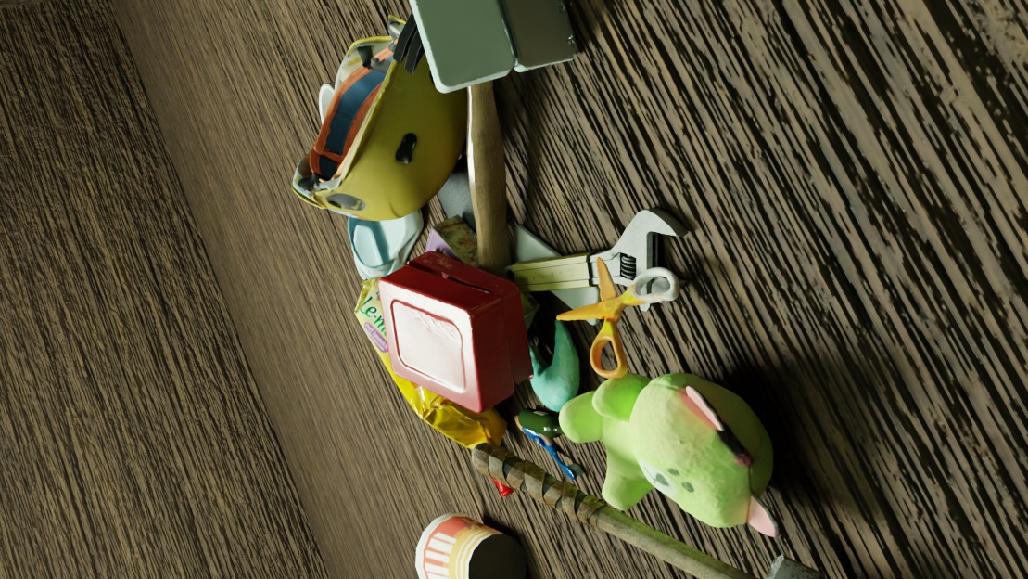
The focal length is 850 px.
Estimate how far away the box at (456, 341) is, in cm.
90.4
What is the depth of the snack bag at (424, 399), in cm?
107.9
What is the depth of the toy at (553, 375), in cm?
89.0
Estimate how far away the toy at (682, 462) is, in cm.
67.2
